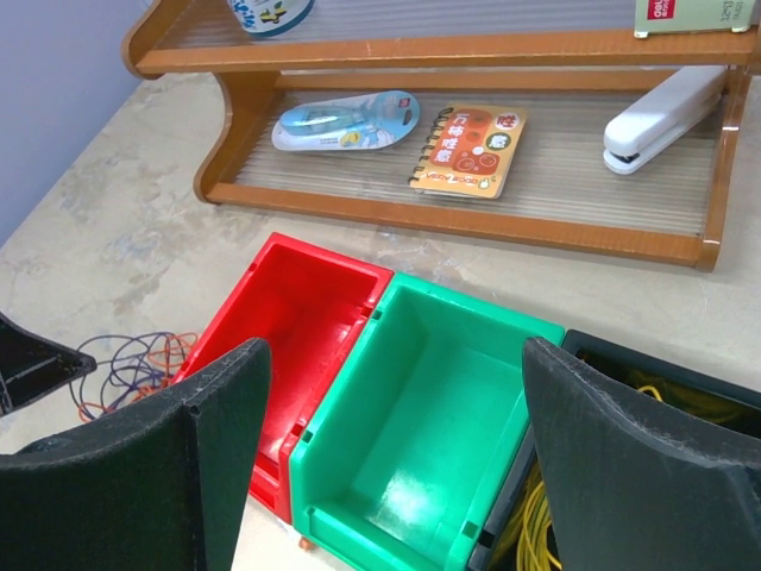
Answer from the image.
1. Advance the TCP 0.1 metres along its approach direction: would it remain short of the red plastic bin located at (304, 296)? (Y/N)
Y
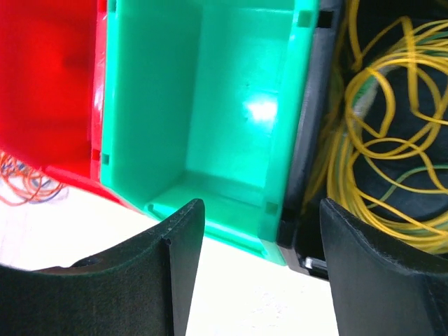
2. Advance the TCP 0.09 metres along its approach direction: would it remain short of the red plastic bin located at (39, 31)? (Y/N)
Y
